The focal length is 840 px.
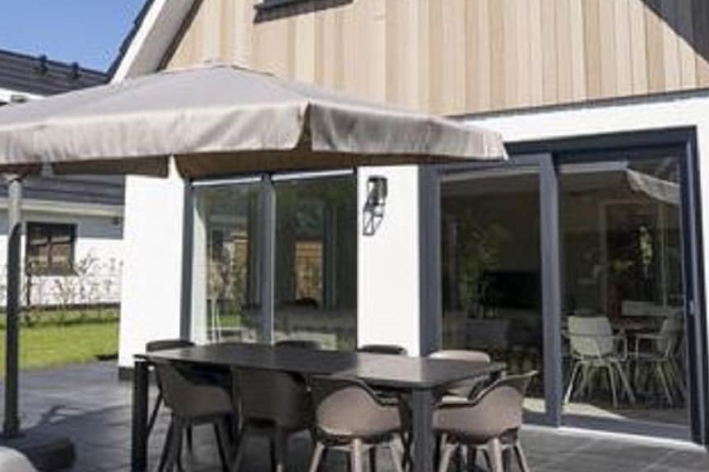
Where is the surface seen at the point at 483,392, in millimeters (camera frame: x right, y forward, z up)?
(823, 5551, -988)

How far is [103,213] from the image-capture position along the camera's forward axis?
2490cm

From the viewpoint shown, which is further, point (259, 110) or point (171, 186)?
point (171, 186)

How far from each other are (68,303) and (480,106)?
1810cm

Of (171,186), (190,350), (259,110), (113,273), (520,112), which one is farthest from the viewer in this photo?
(113,273)

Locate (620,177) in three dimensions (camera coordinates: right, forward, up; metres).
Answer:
(2.51, 7.97, 0.57)

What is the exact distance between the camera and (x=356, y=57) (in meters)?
9.49

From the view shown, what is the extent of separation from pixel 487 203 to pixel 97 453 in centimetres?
442

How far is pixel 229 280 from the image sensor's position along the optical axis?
35.3 feet

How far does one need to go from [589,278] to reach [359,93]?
3267mm

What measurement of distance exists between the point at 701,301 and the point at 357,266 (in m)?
3.58

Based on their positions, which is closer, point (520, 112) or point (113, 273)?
point (520, 112)

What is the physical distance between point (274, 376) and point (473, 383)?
5.39ft

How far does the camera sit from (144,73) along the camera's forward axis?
11.6m

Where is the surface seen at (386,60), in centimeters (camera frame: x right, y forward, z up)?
(35, 926, 198)

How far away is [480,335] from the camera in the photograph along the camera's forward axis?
883 centimetres

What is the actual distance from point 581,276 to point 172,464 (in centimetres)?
415

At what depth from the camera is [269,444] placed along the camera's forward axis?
7352 millimetres

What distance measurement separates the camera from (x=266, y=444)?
25.6ft

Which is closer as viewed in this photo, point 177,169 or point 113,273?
point 177,169

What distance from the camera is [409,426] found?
5.73 meters

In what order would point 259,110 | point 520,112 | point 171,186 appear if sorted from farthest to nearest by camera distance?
point 171,186, point 520,112, point 259,110

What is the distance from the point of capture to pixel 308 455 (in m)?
7.28
